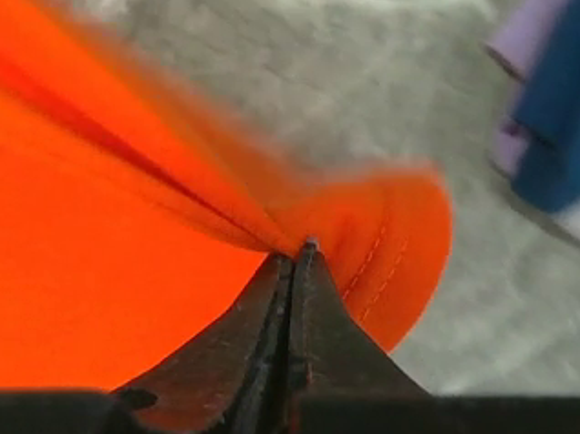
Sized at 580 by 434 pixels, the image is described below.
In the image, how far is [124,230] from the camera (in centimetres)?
24.3

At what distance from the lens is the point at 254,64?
26.3 cm

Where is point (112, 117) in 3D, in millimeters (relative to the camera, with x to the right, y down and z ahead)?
(-55, -31, 222)

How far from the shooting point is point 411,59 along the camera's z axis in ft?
0.92

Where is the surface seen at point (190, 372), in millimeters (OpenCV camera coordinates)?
(-12, 18, 87)

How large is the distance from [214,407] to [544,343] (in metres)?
0.30

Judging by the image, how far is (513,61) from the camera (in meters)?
0.28

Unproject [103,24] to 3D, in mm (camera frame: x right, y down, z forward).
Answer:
(-63, -66, 243)

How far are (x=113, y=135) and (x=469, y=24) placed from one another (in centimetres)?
15.0

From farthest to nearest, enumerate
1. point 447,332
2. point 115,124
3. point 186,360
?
point 447,332, point 115,124, point 186,360

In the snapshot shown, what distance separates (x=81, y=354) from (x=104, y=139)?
3.09 inches

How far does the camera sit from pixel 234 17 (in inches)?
10.07

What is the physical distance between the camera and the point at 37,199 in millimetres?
233

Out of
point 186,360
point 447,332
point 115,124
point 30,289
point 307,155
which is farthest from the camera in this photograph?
point 447,332

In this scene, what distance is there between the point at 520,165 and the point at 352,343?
202 millimetres

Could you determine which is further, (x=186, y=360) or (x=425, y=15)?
(x=425, y=15)

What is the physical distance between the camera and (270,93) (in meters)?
0.27

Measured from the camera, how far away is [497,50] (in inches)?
11.16

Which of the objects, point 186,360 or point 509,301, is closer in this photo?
point 186,360

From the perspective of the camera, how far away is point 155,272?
25.0 cm

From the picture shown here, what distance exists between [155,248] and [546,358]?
0.20 metres

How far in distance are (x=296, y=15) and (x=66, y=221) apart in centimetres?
11.0

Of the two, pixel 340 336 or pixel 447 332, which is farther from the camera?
pixel 447 332
